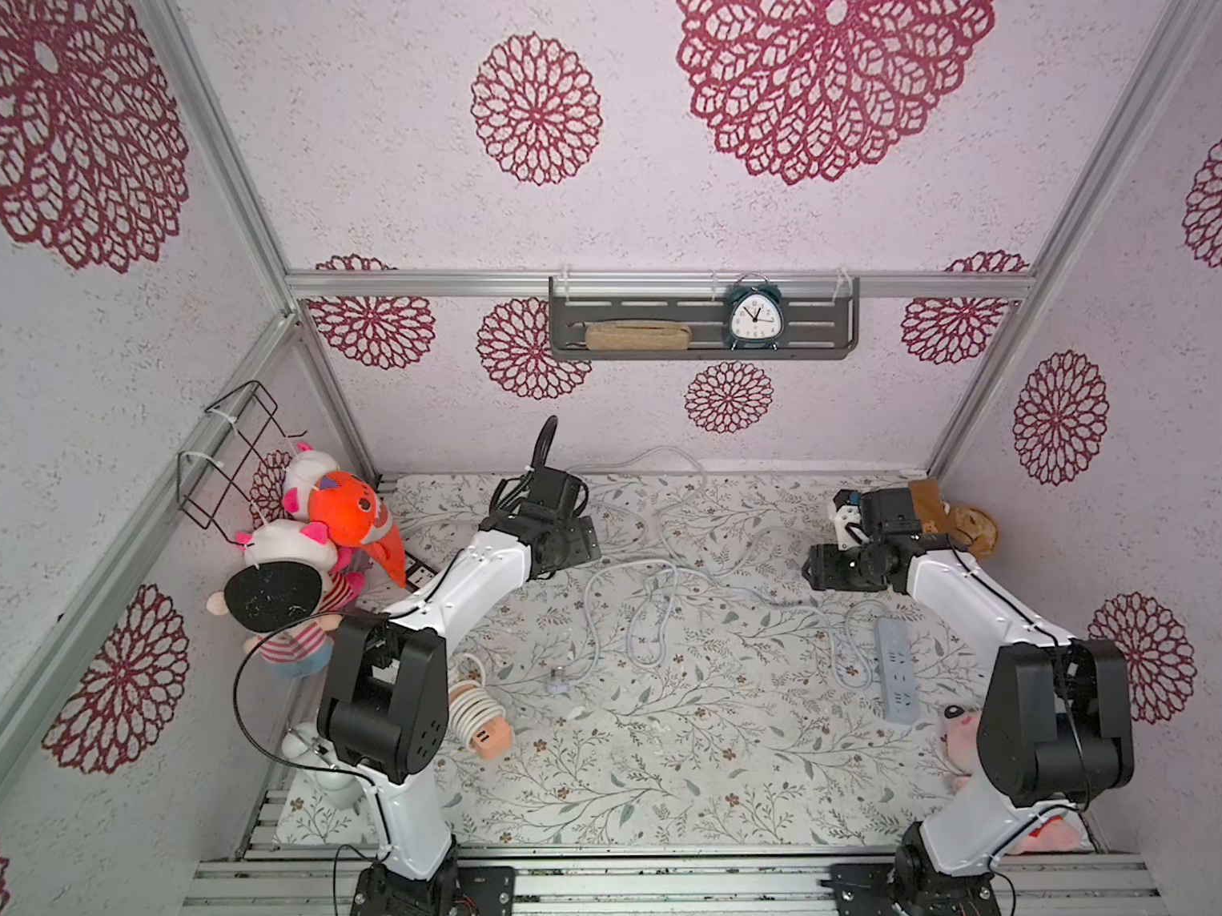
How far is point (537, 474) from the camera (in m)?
0.746
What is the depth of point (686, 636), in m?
1.003
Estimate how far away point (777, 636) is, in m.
1.008
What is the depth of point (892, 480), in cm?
124.6
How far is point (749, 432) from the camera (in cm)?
121.5
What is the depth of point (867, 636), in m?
0.998
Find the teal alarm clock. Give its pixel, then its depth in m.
(748, 323), 0.916 m
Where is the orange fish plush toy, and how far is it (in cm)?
(350, 512), 90.6 cm
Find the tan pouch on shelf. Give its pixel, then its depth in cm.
(600, 335), 89.6 cm
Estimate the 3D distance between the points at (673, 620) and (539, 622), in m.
0.229
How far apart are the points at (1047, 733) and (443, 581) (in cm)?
53.0
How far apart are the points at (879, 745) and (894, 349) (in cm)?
67.9
